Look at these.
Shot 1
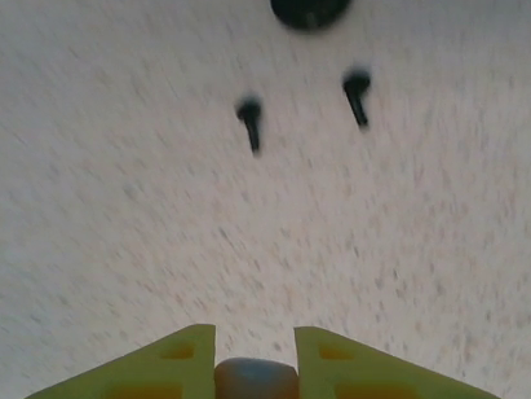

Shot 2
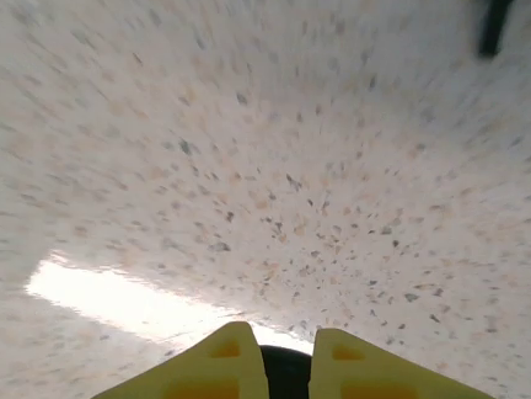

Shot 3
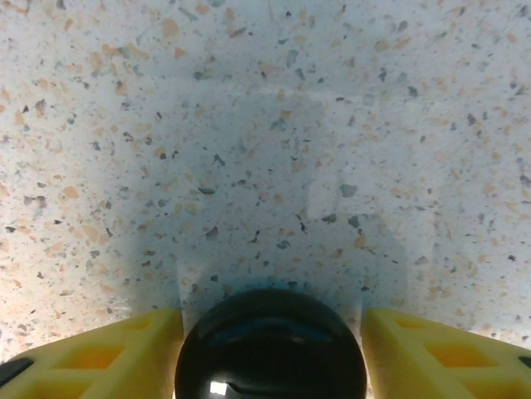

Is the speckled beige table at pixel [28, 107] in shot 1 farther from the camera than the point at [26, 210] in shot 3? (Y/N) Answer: Y
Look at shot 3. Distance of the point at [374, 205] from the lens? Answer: Approx. 8.8 centimeters
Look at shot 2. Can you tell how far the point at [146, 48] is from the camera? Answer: Approx. 16.5 centimeters
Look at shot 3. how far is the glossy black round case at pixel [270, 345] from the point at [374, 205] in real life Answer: Approx. 4.5 centimeters
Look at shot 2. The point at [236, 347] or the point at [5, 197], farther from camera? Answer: The point at [5, 197]
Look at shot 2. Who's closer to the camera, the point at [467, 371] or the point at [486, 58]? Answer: The point at [486, 58]
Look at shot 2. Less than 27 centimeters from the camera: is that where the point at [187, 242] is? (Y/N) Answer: Y
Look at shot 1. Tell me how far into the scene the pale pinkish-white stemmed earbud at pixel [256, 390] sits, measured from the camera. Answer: Approx. 9.1 centimeters
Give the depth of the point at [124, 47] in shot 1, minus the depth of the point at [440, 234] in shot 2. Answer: 17.2 centimeters
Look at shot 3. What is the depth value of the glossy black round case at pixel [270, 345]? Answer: Approx. 7.5 centimeters
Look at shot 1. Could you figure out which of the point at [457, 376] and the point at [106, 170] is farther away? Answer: The point at [106, 170]
